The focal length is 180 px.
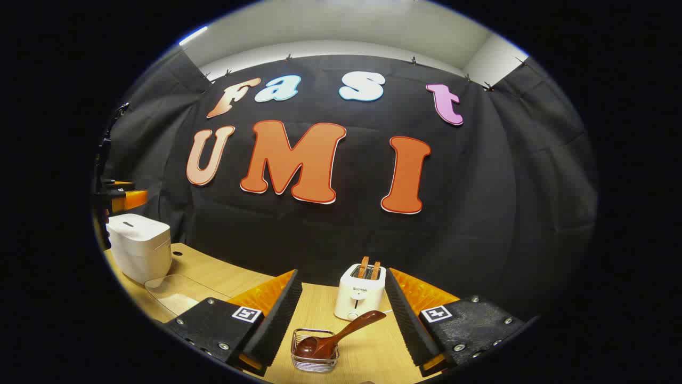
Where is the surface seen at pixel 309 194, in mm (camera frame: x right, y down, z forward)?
(-111, -2, 555)

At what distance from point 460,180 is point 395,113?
16.02 inches

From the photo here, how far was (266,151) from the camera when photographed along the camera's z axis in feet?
1.83

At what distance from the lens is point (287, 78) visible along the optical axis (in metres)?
0.63

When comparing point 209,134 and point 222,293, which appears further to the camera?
point 209,134

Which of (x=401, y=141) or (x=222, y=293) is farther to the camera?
(x=401, y=141)

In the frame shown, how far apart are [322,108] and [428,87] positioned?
606 mm

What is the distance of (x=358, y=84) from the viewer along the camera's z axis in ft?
2.06

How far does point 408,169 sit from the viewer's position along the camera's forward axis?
571 millimetres

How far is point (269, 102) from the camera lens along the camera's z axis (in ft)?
1.96

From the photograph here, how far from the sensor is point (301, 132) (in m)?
0.57

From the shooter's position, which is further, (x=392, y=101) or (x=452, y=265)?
(x=392, y=101)

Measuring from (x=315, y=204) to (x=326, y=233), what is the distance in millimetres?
120

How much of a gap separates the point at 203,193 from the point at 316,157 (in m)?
0.53

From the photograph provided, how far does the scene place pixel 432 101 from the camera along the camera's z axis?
24.92 inches

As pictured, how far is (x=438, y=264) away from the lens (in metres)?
0.54

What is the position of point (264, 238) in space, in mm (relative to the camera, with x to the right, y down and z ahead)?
(-295, 180, 568)
